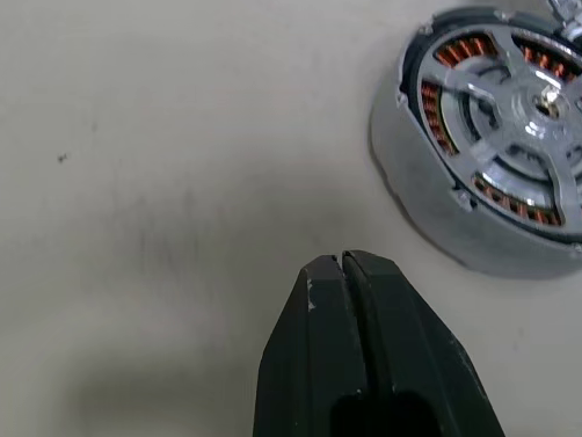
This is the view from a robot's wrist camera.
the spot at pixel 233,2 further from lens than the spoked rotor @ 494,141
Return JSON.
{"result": true}

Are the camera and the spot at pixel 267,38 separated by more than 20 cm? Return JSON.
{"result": false}

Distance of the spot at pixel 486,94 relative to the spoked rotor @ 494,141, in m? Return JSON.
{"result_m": 0.017}

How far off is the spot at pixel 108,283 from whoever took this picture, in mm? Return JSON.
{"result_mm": 113}

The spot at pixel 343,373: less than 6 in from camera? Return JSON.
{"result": true}

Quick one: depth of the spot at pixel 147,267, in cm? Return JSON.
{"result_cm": 11.7}

